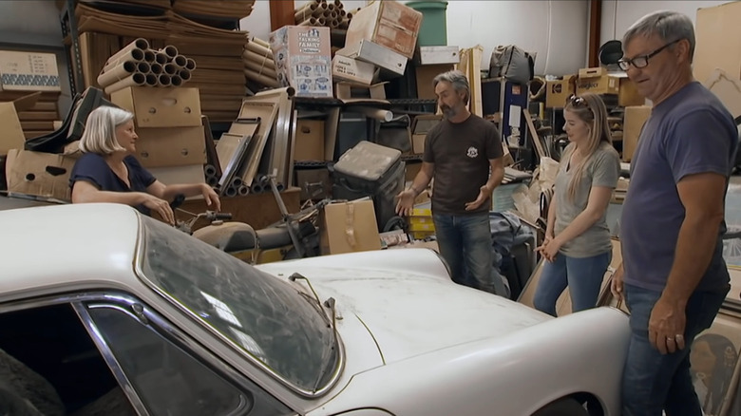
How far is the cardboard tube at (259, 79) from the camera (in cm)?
525.8
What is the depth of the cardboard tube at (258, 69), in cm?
526.6
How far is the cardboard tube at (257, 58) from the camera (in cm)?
528.1
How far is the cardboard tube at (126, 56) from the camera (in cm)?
358.1
